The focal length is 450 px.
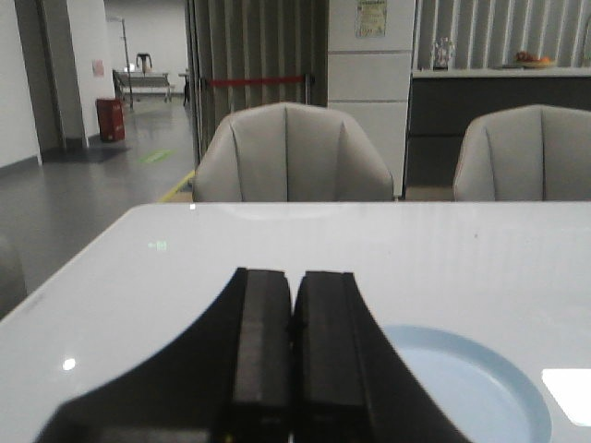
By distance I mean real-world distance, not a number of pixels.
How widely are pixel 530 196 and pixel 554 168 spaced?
8.6 centimetres

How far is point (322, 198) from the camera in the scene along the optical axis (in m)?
1.165

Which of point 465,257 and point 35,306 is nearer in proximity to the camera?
point 35,306

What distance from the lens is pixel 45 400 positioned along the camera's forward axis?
386 mm

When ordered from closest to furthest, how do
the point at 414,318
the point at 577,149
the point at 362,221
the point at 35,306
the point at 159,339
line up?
1. the point at 159,339
2. the point at 414,318
3. the point at 35,306
4. the point at 362,221
5. the point at 577,149

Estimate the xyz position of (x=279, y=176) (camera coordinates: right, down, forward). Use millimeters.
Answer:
(-44, -64, 1181)

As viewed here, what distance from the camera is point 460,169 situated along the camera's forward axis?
102.2cm

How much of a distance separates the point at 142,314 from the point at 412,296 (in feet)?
1.038

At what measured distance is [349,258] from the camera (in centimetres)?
65.6

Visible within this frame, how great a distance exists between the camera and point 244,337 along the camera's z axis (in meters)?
0.087

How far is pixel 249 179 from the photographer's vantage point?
1.149 meters

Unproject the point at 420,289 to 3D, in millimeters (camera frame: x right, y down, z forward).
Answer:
(155, 110, 565)

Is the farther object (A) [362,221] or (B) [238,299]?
(A) [362,221]

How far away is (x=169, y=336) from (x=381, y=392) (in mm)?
440

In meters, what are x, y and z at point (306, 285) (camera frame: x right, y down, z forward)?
(0.002, 0.020, 0.107)

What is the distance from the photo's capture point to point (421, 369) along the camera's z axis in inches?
16.56

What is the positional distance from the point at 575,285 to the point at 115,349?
0.544 meters

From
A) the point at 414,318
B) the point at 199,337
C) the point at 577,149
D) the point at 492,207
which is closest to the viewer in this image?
the point at 199,337

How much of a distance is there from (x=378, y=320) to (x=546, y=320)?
0.181 metres

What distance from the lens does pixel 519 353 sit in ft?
1.448

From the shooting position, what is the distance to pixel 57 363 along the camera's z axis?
0.434 metres

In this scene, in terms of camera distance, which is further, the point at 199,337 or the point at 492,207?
the point at 492,207

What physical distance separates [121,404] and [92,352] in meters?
0.441
